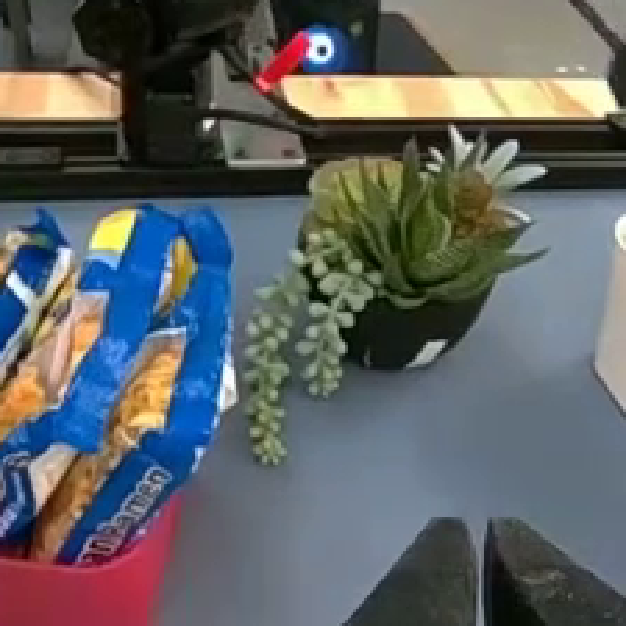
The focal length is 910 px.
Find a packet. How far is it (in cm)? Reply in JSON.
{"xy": [121, 482], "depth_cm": 27.2}
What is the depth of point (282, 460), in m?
0.415
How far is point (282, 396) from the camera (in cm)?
44.7
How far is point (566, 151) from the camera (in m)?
0.656
